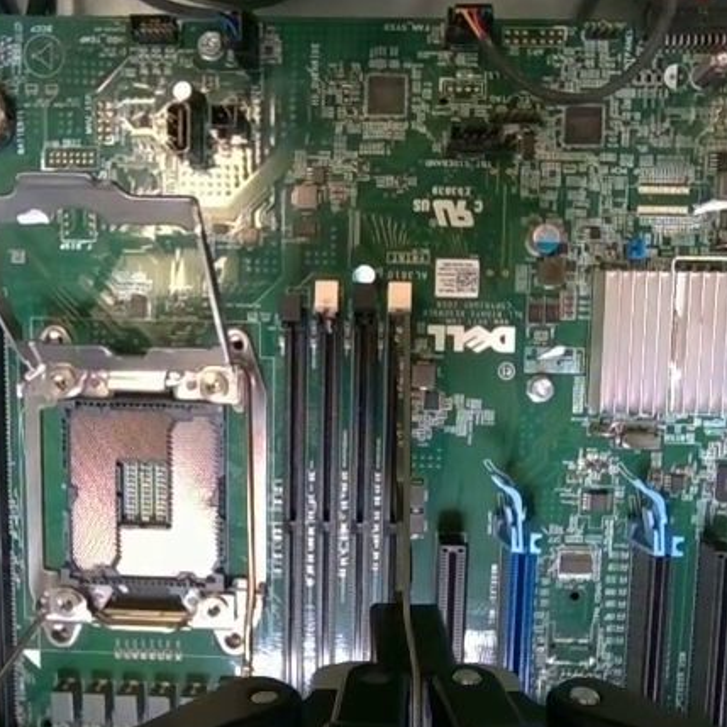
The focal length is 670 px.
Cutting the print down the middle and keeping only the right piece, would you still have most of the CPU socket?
no
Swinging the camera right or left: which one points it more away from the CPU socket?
right
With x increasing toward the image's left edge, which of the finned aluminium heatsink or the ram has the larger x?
the ram
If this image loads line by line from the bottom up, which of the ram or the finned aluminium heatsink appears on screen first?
the ram
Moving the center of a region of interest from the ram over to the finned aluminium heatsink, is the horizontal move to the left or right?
right
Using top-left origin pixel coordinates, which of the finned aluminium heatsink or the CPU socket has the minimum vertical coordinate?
the finned aluminium heatsink
